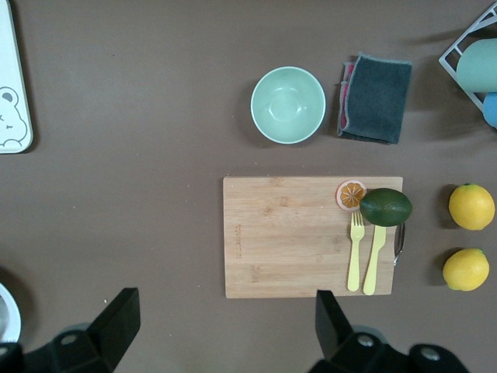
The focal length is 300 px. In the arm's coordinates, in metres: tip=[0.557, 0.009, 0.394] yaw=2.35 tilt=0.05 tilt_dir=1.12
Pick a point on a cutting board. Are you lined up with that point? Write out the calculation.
Cutting board: at (287, 228)
Going straight down, the gripper lands at: (238, 185)
Offset right in the image: about 0.090 m
Offset up in the image: about -0.084 m
Image right, in the arm's axes = (cos(yaw), sin(yaw)) = (cos(2.35), sin(2.35)) = (-0.703, 0.711)
Image up, in the arm's axes = (-sin(yaw), cos(yaw)) = (-0.711, -0.703)
Move = offset right * image right + offset up * image up = 0.090 * (-0.703, 0.711) + (-0.084) * (-0.711, -0.703) = (-0.004, 0.123) m
Goal = tip + move = (0.557, 0.009) + (-0.004, 0.123) = (0.553, 0.132) m
Distance to move = sqrt((-0.004)^2 + 0.123^2) = 0.123 m
Lined up (within 0.02 m)? 0.123 >= 0.02, so no
